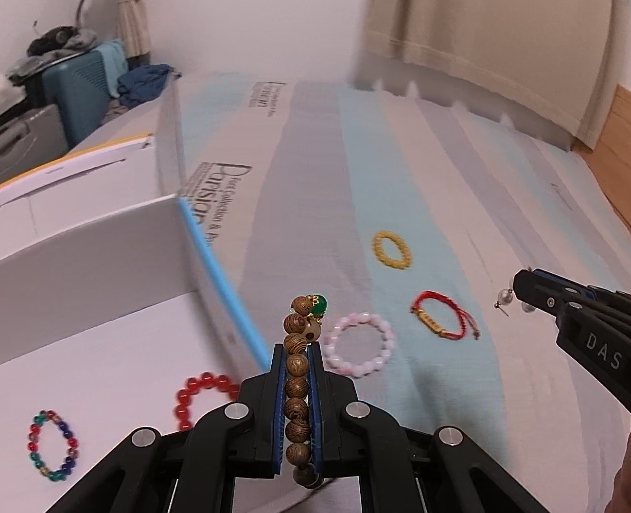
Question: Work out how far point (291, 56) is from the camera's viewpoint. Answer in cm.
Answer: 95.5 centimetres

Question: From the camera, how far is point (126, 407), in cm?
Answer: 19.5 centimetres

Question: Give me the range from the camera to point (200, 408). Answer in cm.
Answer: 21.1 centimetres

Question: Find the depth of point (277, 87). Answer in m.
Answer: 0.880 metres

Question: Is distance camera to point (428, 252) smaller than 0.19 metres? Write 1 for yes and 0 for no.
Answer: 0

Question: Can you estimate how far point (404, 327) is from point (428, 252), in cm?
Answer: 14.9 centimetres

